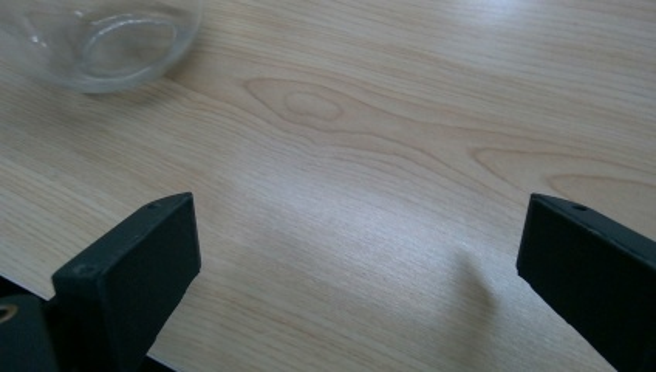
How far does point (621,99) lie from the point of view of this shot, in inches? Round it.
5

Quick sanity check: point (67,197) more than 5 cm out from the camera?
Yes.

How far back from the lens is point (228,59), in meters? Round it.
0.15

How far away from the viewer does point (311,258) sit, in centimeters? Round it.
11

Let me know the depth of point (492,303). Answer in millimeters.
104

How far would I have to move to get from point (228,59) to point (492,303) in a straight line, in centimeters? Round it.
14

